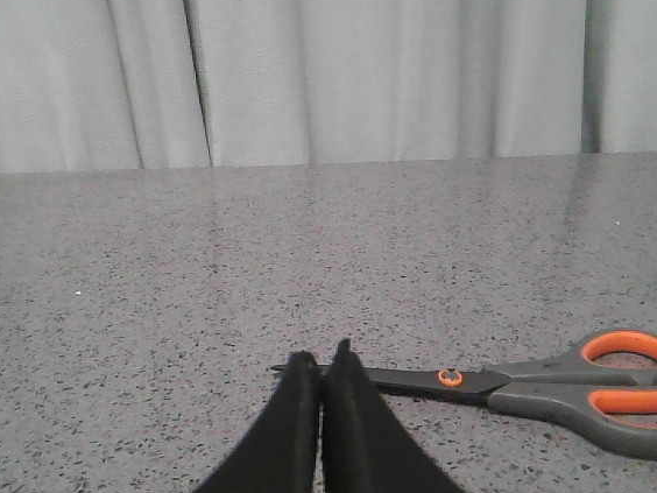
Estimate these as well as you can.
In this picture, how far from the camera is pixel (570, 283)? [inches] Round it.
14 in

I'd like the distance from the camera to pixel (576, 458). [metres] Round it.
0.22 m

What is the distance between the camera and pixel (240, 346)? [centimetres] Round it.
29 cm

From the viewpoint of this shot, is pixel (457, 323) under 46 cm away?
Yes

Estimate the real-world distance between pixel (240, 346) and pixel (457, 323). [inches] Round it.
5 in

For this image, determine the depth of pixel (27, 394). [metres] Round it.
0.26 m

